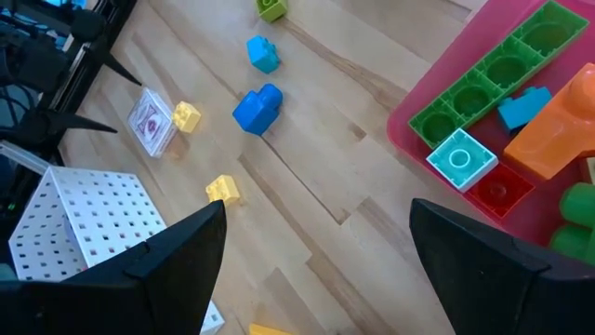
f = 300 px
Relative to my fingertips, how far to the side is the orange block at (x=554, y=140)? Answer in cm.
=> 14.6 to the right
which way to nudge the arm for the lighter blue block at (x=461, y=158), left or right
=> right
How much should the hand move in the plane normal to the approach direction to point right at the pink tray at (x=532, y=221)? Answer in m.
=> 0.171 to the right, then 0.066 down
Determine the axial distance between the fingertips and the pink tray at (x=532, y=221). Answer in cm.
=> 10.5
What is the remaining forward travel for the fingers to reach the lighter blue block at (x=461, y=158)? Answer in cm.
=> 10.2
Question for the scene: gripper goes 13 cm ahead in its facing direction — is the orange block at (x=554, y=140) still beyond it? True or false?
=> false
